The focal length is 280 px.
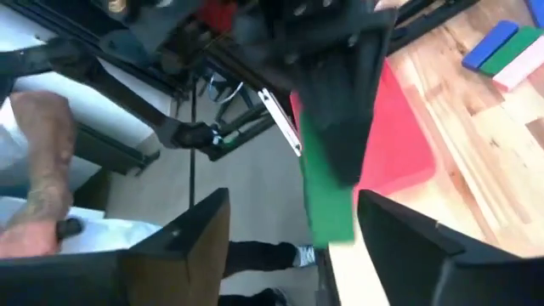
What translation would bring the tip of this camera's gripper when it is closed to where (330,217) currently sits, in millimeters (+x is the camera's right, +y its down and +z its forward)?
(17, 15, 35)

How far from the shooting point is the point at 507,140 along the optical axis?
358mm

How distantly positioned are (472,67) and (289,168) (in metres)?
1.326

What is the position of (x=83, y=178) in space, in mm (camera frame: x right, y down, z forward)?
(-2531, 329, 3575)

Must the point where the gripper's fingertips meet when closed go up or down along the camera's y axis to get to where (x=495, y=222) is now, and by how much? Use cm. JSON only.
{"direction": "down", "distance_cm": 6.8}

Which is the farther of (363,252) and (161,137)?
(161,137)

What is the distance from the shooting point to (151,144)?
309.7 centimetres

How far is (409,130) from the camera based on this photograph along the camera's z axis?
443 millimetres

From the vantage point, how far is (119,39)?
68.89 inches

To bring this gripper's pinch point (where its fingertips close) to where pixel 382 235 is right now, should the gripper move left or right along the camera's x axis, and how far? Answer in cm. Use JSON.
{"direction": "right", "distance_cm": 2.3}

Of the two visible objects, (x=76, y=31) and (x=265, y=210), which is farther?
(x=76, y=31)

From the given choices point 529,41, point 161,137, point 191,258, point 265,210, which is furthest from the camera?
point 265,210

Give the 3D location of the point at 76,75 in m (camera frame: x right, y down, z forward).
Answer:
(-0.378, -0.147, 0.515)

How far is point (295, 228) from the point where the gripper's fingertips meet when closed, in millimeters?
1466

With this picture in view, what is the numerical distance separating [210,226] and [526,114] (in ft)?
1.468

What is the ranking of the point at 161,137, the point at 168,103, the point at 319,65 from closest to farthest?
the point at 319,65
the point at 161,137
the point at 168,103

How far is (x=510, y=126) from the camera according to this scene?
361mm

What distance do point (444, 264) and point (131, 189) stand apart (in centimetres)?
341.2

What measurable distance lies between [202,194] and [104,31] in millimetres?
1573

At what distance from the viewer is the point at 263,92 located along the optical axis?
0.550 meters

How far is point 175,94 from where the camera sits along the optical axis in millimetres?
3092

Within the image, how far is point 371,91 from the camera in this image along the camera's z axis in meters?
0.119

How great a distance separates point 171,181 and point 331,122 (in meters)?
2.618

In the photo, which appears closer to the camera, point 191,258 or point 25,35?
point 191,258

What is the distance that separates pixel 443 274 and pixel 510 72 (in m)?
0.439

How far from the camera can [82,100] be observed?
2.563 metres

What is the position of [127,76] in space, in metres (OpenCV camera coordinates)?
(-1.492, -0.770, 2.738)
